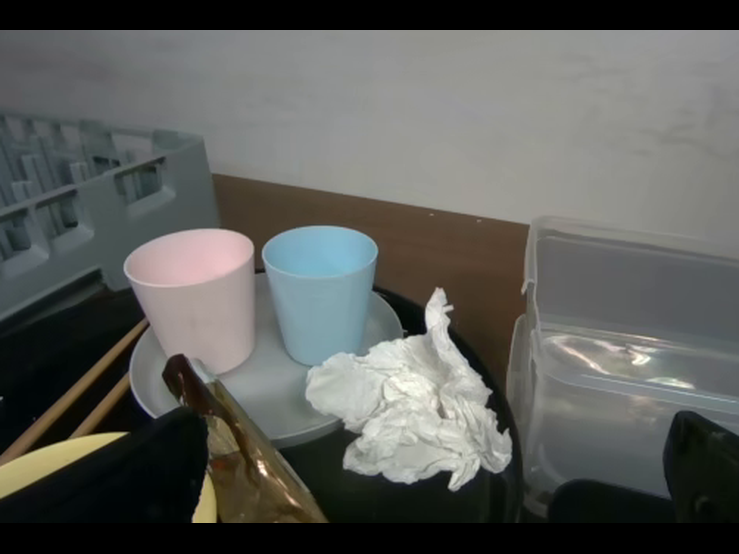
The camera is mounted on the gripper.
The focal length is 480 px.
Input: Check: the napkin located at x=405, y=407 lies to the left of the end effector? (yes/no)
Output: Yes.
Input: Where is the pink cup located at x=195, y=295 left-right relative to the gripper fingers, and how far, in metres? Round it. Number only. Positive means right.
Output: -0.15
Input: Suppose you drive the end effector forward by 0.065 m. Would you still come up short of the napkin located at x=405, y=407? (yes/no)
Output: Yes.
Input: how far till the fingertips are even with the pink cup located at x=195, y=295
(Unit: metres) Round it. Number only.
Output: 0.18
